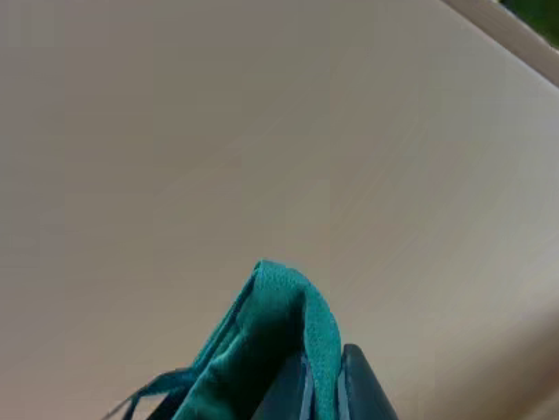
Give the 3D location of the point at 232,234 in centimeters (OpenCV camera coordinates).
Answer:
(-5.7, 3.0, 57.5)

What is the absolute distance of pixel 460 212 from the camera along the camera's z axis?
24.55 inches

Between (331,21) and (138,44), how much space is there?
0.19 m

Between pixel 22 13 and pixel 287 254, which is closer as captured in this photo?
pixel 22 13

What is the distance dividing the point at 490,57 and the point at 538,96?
0.326 feet

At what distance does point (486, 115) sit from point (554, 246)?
305mm

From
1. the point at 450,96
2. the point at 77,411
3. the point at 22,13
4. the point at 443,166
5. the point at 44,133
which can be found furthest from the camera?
the point at 77,411

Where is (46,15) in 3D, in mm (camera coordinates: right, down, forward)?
(-207, -174, 423)

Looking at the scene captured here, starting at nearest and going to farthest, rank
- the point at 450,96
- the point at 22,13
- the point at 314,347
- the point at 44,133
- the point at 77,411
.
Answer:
the point at 314,347
the point at 22,13
the point at 44,133
the point at 450,96
the point at 77,411

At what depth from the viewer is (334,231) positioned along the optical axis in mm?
601

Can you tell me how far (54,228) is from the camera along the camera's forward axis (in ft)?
1.74

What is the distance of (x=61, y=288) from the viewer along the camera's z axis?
572mm

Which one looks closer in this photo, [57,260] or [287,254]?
[57,260]

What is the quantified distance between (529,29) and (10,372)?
2.571 feet

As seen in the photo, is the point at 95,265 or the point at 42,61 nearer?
the point at 42,61

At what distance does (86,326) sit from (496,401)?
2.651 ft

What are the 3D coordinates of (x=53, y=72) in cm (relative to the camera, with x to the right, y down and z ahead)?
(-21.2, -13.0, 44.7)

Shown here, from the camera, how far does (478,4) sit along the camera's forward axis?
0.47 metres

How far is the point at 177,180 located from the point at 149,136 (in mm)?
59

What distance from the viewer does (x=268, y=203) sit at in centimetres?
56.1

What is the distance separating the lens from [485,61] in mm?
511

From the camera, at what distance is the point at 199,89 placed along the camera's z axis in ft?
1.56

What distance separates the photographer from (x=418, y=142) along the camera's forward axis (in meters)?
0.55
